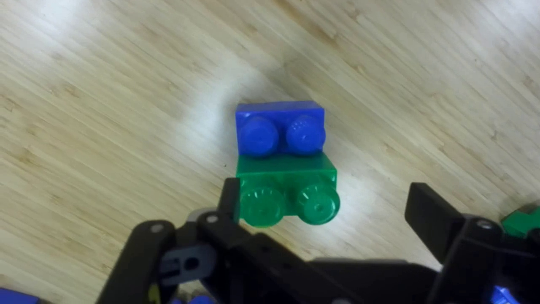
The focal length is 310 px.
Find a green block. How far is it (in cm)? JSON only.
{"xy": [287, 182], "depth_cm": 18.3}
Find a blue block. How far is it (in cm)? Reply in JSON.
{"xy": [280, 127], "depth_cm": 20.2}
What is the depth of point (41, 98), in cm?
23.8
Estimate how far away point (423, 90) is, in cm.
24.7
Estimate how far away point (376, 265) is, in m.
0.09
